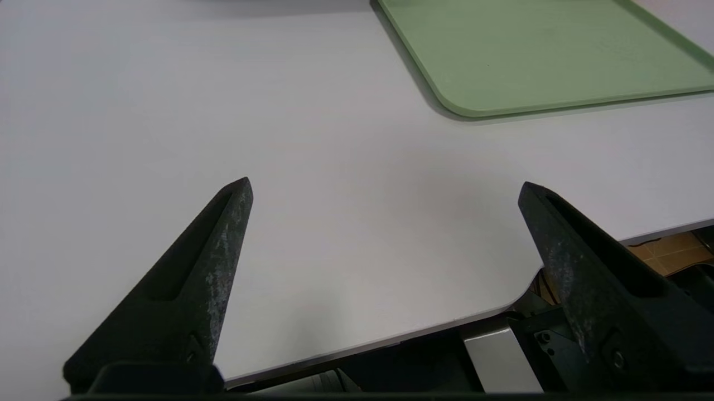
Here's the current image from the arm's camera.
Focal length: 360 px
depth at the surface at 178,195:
0.263 m
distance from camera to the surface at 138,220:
0.248 m
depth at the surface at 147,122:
0.305 m
